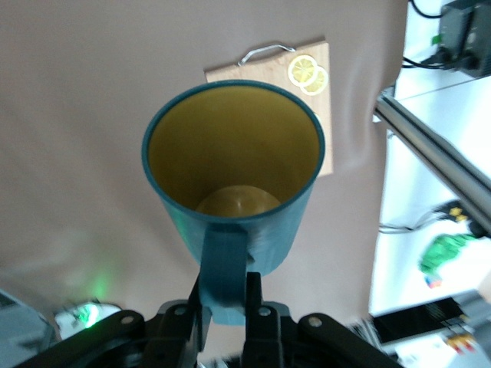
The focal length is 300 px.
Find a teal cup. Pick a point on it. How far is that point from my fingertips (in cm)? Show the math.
Where the fingertips would meet: at (229, 299), depth ~ 16.4 cm
Teal cup: at (232, 151), depth ~ 18.5 cm
Forward = object depth - fingertip depth = 18.5 - 16.4 = 2.1 cm
Right of the fingertips ~ 0.1 cm
Down from the fingertips ~ -8.5 cm
Distance = sqrt(forward**2 + right**2 + down**2) = sqrt(2.1**2 + 0.1**2 + (-8.5)**2) = 8.8 cm
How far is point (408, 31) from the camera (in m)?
0.594
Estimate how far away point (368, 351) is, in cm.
9.4
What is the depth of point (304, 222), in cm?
91.1
